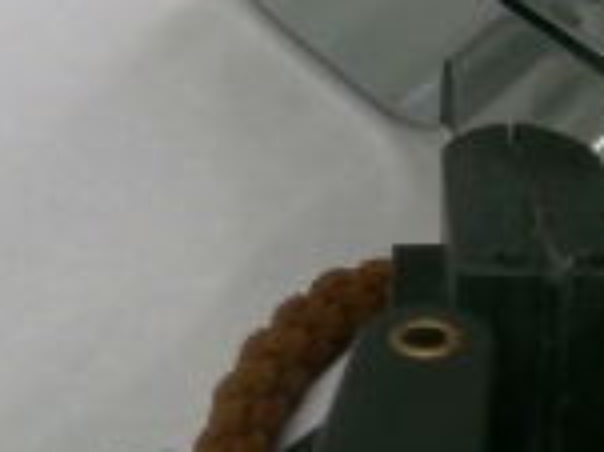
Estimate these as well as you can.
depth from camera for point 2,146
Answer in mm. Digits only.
144
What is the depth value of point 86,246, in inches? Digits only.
5.2
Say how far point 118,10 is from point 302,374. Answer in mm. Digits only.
76
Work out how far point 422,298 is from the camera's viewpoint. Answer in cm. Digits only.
8.5
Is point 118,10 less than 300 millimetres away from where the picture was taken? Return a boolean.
True
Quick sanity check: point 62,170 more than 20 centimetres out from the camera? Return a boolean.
False
